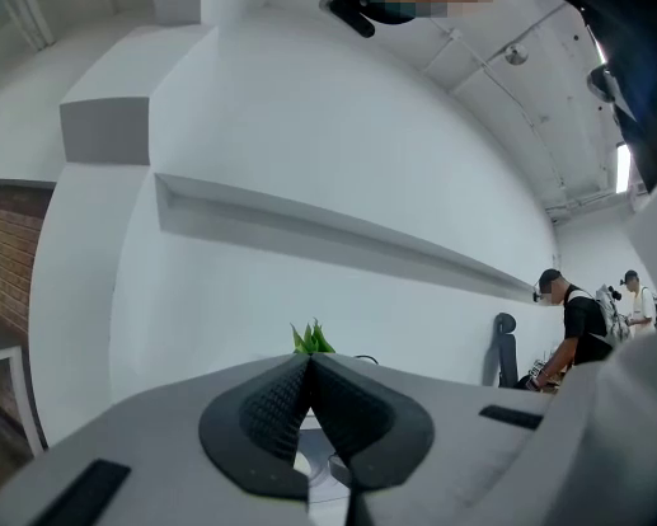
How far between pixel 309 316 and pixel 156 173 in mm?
723

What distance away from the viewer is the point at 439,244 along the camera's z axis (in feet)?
2.700

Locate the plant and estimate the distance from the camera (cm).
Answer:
(310, 339), 35.3 cm

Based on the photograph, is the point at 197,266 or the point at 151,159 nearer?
the point at 151,159

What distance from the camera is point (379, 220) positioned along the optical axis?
2.298ft

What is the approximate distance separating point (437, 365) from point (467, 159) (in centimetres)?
137.3

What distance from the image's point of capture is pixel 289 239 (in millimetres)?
725

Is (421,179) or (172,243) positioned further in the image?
(421,179)

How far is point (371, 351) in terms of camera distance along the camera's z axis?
2.597 feet

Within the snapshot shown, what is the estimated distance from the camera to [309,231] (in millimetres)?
761

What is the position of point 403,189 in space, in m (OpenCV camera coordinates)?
(0.327, -0.313, 0.779)

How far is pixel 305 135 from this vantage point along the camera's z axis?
632 mm

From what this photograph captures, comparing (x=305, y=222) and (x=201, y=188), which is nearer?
(x=201, y=188)

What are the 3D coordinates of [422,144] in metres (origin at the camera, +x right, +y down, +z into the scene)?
(0.531, -0.652, 0.917)

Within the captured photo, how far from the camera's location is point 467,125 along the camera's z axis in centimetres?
131.3

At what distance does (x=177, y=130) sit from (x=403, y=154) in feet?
3.096

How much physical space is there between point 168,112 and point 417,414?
0.809 m

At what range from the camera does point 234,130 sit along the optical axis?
52.9cm
